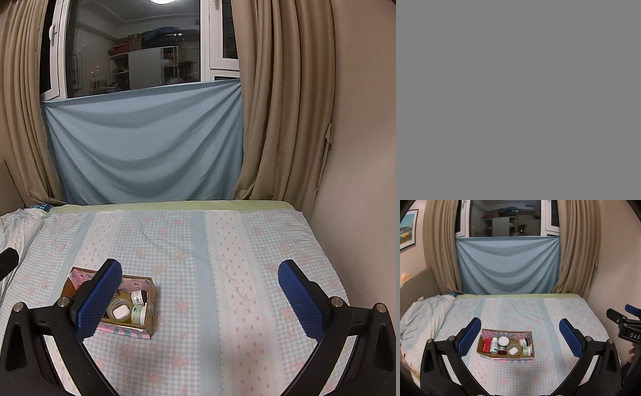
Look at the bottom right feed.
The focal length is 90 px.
How far do you reckon the bed at [535, 314] is from the spot at pixel [514, 358]? Give it in cm.

43.3cm.

Measure the spot at pixel [586, 253] to the spot at pixel [511, 305], straight line. Give it in cm.

99.5cm.

Tell me the distance from the viewpoint to the bed at [535, 314]. Give it in cm.

76.4cm.

is the spot at pixel [587, 261] nearer to camera compared to the spot at pixel [595, 325]
(Y/N)

N.

Can you tell how far the spot at pixel [514, 358] is from the camera? Give it in cm.

39.0cm.

